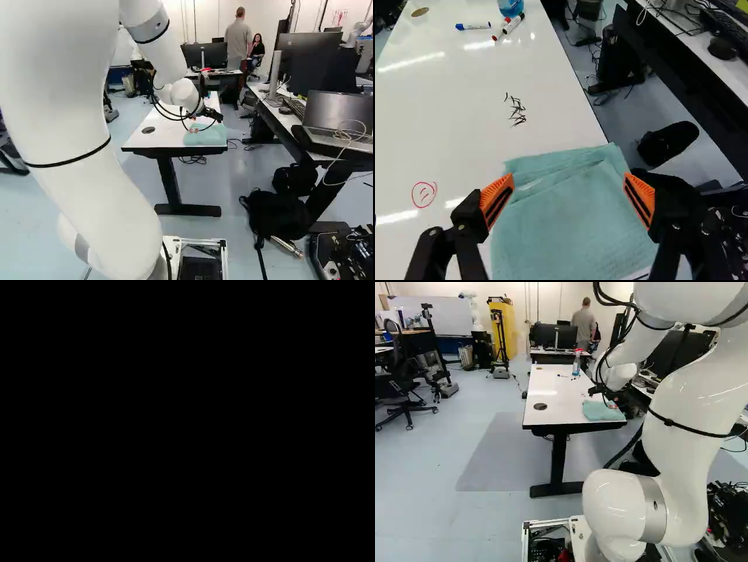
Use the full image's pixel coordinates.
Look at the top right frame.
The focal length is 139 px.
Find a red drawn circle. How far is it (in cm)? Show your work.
Location: (424, 194)
Edge pixels: (424, 181), (424, 207)
Size in pixels = 207 - 181 = 26 px
True size ~ 4.8 cm
Depth = focal length * true size / size in pixels = 139 * 4.8 / 26 = 25.7 cm
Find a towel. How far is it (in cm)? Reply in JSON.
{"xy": [570, 219], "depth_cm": 21.7}
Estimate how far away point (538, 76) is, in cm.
37.4
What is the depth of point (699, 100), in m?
0.471
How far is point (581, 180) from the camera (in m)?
0.238
